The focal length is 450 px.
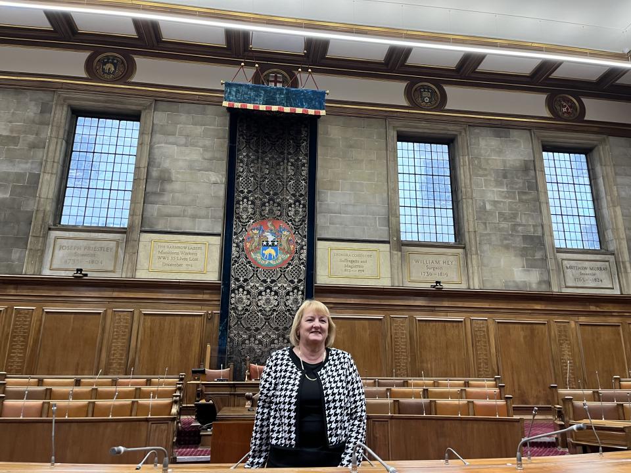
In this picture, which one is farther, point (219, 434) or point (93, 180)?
point (93, 180)

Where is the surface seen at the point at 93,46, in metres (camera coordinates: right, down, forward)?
(-4.89, -4.18, 9.91)

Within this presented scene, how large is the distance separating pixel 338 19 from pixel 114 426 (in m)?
8.16

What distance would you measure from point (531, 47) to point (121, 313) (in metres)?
9.29

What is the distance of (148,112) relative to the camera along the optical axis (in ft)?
32.3

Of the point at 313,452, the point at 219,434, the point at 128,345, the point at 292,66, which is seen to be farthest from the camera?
the point at 292,66

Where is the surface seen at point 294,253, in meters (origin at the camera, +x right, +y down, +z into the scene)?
(-0.44, 0.36, 9.36)

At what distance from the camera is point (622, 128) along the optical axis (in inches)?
438

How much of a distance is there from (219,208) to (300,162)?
204 cm

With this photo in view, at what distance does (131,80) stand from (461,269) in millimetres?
8370

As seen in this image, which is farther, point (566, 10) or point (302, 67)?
point (302, 67)

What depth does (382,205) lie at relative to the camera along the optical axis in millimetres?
9984

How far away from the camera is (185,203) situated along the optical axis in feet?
31.0

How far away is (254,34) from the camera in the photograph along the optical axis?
32.0 feet

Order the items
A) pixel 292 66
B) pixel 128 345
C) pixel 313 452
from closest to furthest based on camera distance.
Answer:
pixel 313 452 → pixel 128 345 → pixel 292 66

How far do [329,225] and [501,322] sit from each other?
13.6ft

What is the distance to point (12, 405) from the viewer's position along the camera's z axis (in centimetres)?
454

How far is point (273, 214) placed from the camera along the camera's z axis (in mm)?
9586

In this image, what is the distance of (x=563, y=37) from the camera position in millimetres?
9297

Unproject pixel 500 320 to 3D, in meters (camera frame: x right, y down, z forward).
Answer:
(3.86, 1.76, 9.39)

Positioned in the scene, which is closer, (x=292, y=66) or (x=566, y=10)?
(x=566, y=10)

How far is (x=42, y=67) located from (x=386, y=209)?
8.05 meters

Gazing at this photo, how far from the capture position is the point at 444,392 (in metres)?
5.87
